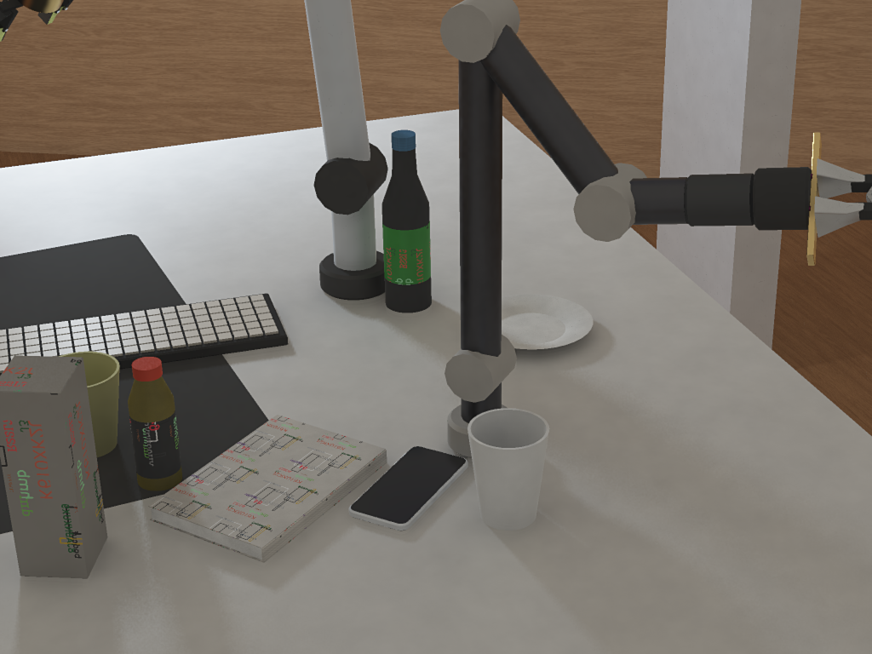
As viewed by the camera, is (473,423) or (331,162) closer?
(473,423)

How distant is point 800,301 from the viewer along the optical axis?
4024 millimetres

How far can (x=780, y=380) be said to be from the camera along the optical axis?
6.019 feet

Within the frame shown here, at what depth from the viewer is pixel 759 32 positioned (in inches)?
129.11

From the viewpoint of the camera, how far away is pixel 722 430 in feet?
5.692

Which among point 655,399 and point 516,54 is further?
point 655,399

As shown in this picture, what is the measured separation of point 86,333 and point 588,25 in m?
2.941

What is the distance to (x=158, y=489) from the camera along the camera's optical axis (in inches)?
64.80

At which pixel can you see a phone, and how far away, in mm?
(408,488), 1627 mm

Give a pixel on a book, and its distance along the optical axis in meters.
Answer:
(268, 487), 1.617 meters

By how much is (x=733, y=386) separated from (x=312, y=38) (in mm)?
659

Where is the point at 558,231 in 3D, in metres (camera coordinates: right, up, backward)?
(0.174, 0.136, -2.240)

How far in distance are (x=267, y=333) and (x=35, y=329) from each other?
0.292 meters

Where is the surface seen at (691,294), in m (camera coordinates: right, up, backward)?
(0.332, 0.043, -2.046)

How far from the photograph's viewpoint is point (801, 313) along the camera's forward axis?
12.986 ft

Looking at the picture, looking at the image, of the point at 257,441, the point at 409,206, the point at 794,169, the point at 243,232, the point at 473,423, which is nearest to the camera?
the point at 794,169

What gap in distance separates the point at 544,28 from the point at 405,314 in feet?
9.148

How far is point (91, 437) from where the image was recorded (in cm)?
151.1

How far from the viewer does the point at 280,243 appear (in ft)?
7.291
